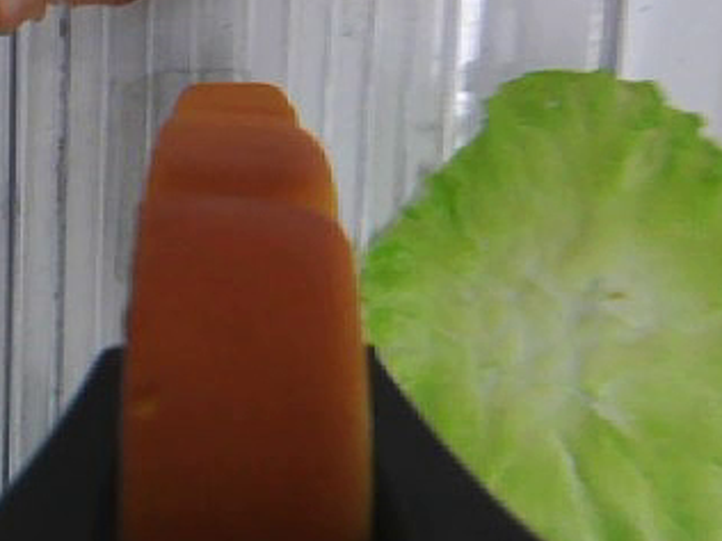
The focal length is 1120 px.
Q1. Looking at this photo, what's the depth of the spot at [33, 156], in m?
A1. 0.258 metres.

Q2. Estimate the camera's range to the spot at [147, 19]. [m]
A2. 0.261 metres.

Q3. checking depth order, the spot at [270, 233] or the spot at [67, 224] nearer the camera?
A3. The spot at [270, 233].

Q4. Check whether the distance from the camera to the spot at [124, 165] exceeds 0.4 metres. True or false?
A4. False.

Q5. Between the spot at [33, 156] and the spot at [124, 165], how far is it, in m?
A5. 0.022 metres.

Q6. What distance separates the spot at [711, 391] from the camera, in m?
A6. 0.241 metres.

